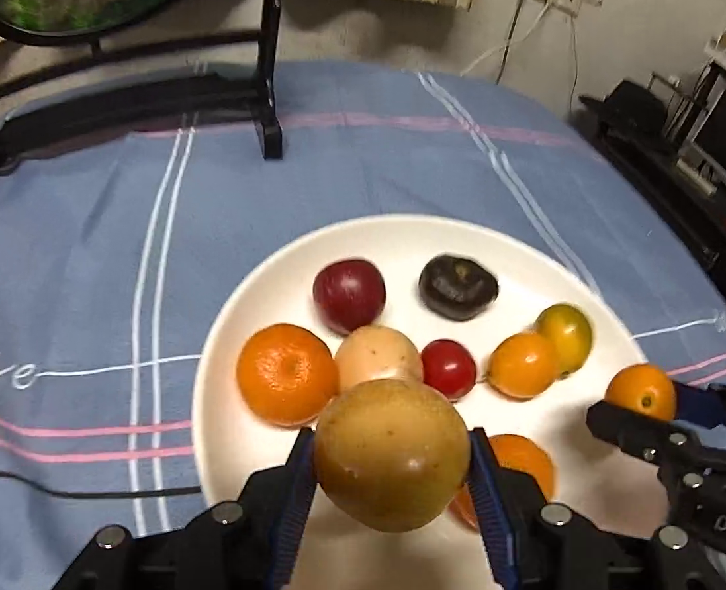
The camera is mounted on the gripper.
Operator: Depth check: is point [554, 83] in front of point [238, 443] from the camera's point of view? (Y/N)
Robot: N.
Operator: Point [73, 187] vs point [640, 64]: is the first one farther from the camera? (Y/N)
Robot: N.
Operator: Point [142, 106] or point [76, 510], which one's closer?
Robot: point [76, 510]
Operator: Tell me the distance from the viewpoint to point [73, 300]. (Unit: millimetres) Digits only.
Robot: 213
